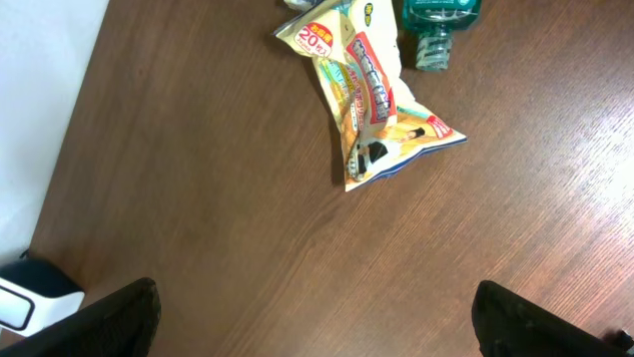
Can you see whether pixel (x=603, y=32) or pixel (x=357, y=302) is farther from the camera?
Pixel (x=357, y=302)
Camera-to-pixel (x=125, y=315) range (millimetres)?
Approximately 78 mm
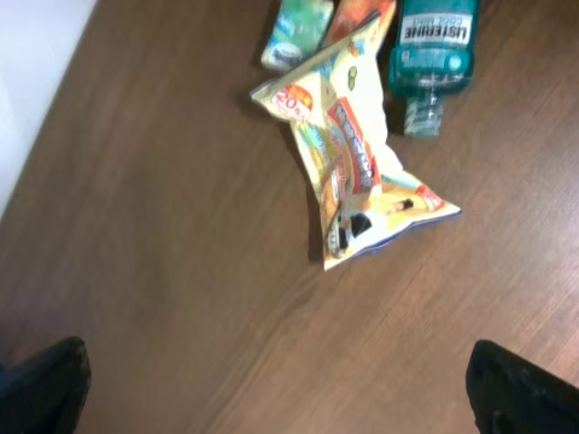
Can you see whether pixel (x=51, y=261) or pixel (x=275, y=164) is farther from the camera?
Pixel (x=51, y=261)
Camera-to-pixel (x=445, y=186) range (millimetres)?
Approximately 384 mm
